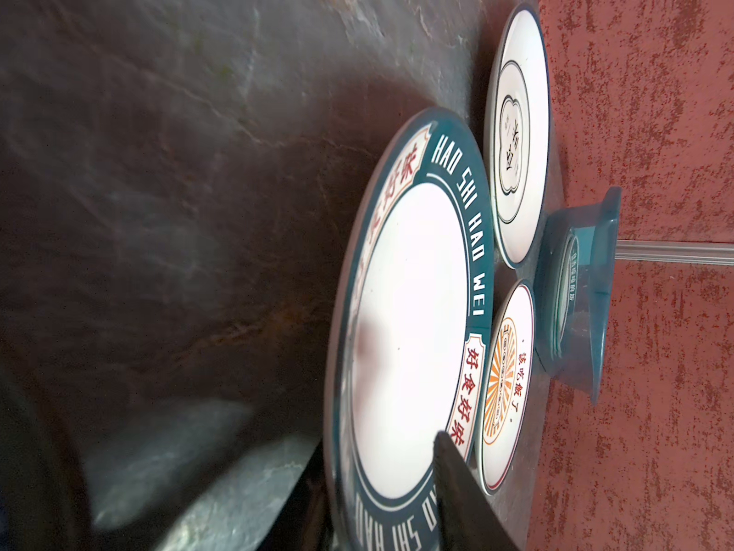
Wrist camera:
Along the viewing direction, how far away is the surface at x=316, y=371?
111 millimetres
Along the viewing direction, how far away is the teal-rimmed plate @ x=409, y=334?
137 millimetres
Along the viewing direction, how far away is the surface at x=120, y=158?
66 millimetres
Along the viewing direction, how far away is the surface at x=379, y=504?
115 millimetres
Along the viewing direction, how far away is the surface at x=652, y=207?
558 millimetres
